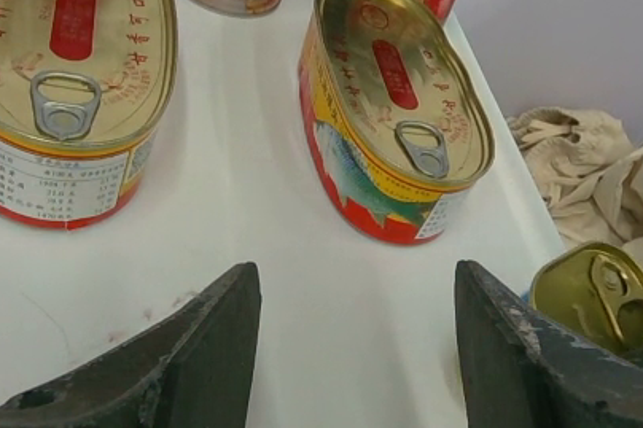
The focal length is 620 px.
> From the tips of the fingers, how far forward along the approach axis is the tin at pixel column 66, row 35? Give it in inches.
4.1 in
> Does the tin at pixel column 66, row 35 lie left or right of the jaws?
Left
